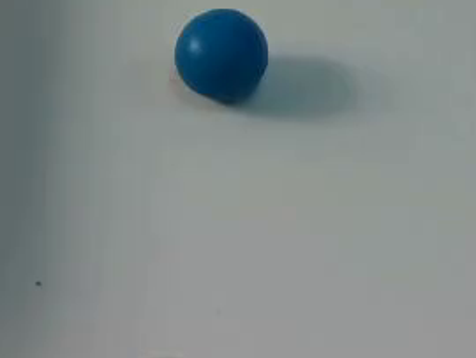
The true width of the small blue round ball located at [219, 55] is 1.7 inches.
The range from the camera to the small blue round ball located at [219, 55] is 19.3 inches.
